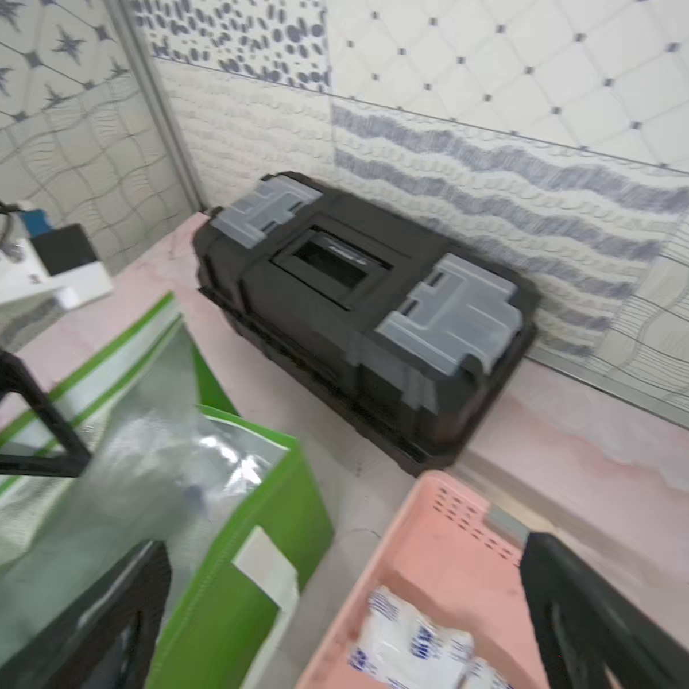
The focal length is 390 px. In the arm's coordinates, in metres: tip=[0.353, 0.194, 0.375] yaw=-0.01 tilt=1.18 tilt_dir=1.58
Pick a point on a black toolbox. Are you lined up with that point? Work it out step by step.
Black toolbox: pixel (371, 305)
Going straight down, the gripper lands at: (361, 656)
Gap right in the picture ≈ 0.018 m
Gap up in the picture ≈ 0.253 m
Picture right, in the arm's axes = (cos(yaw), sin(yaw)) = (cos(-0.01), sin(-0.01)) = (1.000, -0.010)
Picture up, in the arm's axes = (-sin(yaw), cos(yaw)) = (0.010, 1.000)
Move = gap right × picture right + gap up × picture up = 0.018 × (1.000, -0.010) + 0.253 × (0.010, 1.000) = (0.021, 0.253) m
New position = tip + move = (0.353, 0.194) + (0.021, 0.253) = (0.374, 0.447) m
Length of the move = √(0.021² + 0.253²) = 0.254 m
Lined up (within 0.02 m)? 0.254 ≥ 0.02, so no
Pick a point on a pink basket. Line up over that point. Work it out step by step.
Pink basket: pixel (444, 561)
Going straight down, the gripper lands at: (361, 656)
Gap right in the picture ≈ 0.090 m
Gap up in the picture ≈ 0.077 m
Picture right, in the arm's axes = (cos(yaw), sin(yaw)) = (cos(-0.01), sin(-0.01)) = (1.000, -0.010)
Picture up, in the arm's axes = (-sin(yaw), cos(yaw)) = (0.010, 1.000)
Move = gap right × picture right + gap up × picture up = 0.090 × (1.000, -0.010) + 0.077 × (0.010, 1.000) = (0.091, 0.076) m
New position = tip + move = (0.353, 0.194) + (0.091, 0.076) = (0.444, 0.270) m
Length of the move = √(0.091² + 0.076²) = 0.119 m
Lined up to begin with (within 0.02 m)? 0.119 ≥ 0.02, so no
